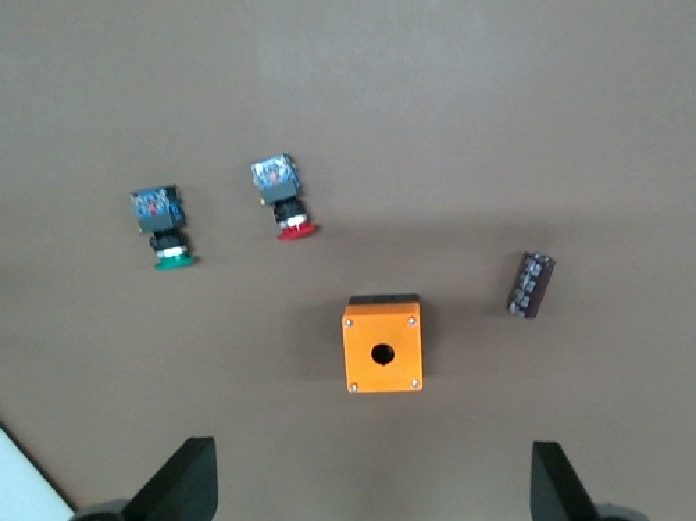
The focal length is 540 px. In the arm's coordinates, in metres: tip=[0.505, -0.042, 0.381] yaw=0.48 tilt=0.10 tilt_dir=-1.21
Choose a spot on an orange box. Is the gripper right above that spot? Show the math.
Orange box: pixel (381, 325)
Going straight down, the gripper lands at: (404, 236)
Error right in the picture ≈ -0.020 m
Error up in the picture ≈ -0.072 m
Picture right, in the arm's axes = (cos(yaw), sin(yaw)) = (cos(0.48), sin(0.48)) = (0.887, 0.462)
Picture up, in the arm's axes = (-sin(yaw), cos(yaw)) = (-0.462, 0.887)
Move = error right × picture right + error up × picture up = -0.020 × (0.887, 0.462) + (-0.072) × (-0.462, 0.887) = (0.016, -0.073) m
Goal = tip + move = (0.505, -0.042) + (0.016, -0.073) = (0.521, -0.115) m
Distance to move = √(0.016² + (-0.073)²) = 0.075 m
Lined up (within 0.02 m)? 0.075 ≥ 0.02, so no
